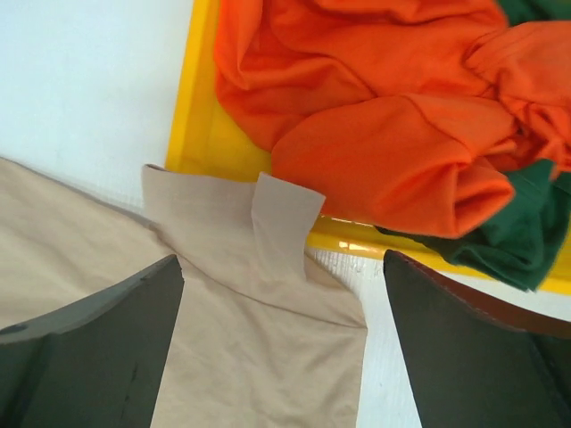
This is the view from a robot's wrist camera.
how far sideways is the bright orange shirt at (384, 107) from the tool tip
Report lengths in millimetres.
Roughly 72 millimetres right.
